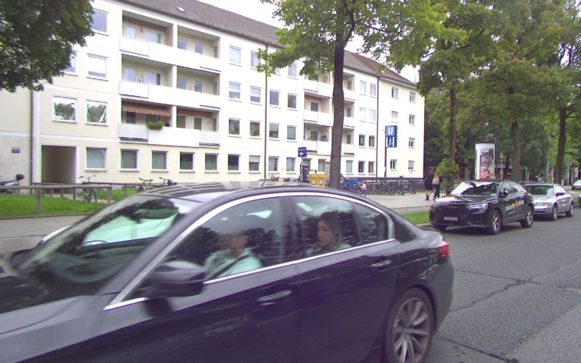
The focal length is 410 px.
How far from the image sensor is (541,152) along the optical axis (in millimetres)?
51193

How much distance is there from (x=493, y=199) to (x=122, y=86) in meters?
24.4

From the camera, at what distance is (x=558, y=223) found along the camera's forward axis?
1384cm

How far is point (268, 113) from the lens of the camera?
36.4 m

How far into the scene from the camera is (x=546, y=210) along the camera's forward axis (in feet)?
50.3

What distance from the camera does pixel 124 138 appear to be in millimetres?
27553

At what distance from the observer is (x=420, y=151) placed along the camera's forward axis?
2144 inches

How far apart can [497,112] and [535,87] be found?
292 cm

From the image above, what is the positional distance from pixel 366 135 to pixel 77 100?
99.9ft

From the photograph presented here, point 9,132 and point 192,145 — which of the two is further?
point 192,145

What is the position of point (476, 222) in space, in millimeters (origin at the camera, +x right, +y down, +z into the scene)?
(5094, 1085, 11190)

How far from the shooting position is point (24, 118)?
77.6 ft

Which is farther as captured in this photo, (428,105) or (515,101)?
(428,105)

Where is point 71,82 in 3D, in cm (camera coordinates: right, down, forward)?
(-1381, -602, 2533)

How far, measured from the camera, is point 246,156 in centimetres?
3481

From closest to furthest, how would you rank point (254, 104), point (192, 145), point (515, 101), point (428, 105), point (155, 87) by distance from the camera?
point (515, 101) < point (155, 87) < point (192, 145) < point (254, 104) < point (428, 105)

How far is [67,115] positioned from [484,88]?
25249 mm

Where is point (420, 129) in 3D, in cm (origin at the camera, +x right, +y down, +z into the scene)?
(1740, -670, 5438)

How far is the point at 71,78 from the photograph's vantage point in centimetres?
2533

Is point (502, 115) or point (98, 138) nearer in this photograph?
point (502, 115)

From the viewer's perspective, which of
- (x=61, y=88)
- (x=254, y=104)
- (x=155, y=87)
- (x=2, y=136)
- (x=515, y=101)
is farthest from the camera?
(x=254, y=104)

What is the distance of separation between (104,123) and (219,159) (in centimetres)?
926

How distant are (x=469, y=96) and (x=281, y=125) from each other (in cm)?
1963
